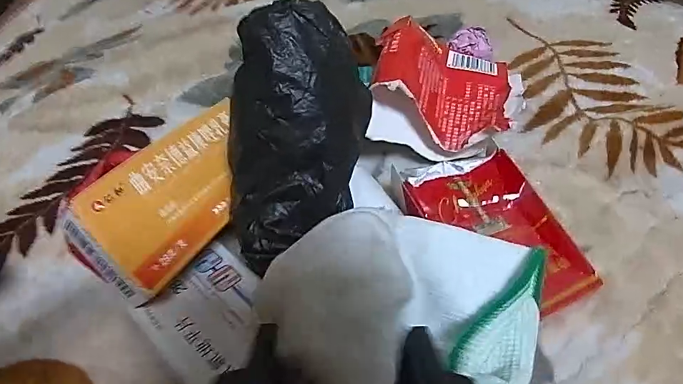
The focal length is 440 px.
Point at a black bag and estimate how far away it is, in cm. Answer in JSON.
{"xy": [302, 106], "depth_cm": 15.6}
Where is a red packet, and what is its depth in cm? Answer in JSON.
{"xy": [461, 94], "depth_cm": 21.2}
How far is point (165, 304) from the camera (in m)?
0.165
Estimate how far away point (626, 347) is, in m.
0.144
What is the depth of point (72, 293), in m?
0.187
